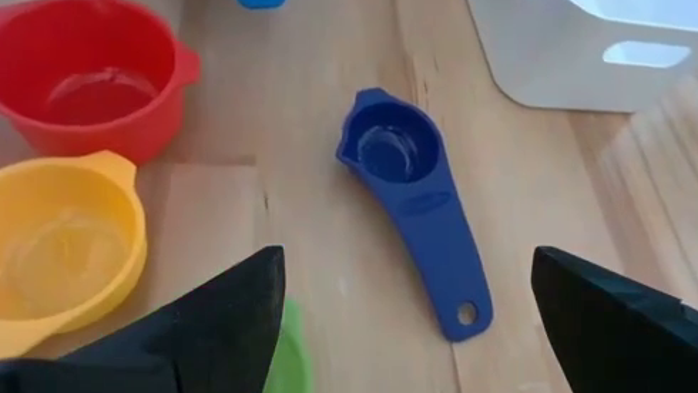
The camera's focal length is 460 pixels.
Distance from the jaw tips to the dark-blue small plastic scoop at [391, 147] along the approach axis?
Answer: The axial distance from the jaws to the dark-blue small plastic scoop at [391, 147] is 15.1 centimetres.
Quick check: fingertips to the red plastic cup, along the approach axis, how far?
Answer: Along where the gripper points, the separation between its tips and the red plastic cup is 13.4 centimetres.
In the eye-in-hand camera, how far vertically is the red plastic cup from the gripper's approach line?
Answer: In the wrist view, the vertical jog that puts the tool tip in line with the red plastic cup is 3.3 centimetres up.
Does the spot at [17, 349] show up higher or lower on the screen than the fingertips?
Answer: The spot at [17, 349] is lower in the image.
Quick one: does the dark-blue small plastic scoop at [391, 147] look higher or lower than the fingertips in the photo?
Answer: The dark-blue small plastic scoop at [391, 147] is higher in the photo.
